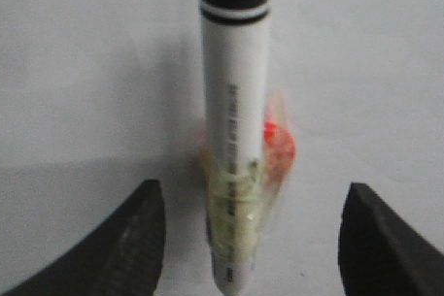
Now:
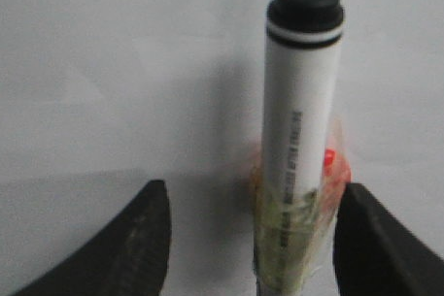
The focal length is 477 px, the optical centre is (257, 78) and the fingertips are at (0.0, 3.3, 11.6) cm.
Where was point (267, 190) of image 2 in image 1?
[214, 162]
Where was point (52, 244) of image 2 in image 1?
[18, 231]
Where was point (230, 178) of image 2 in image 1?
[180, 154]
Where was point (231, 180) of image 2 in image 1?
[181, 156]
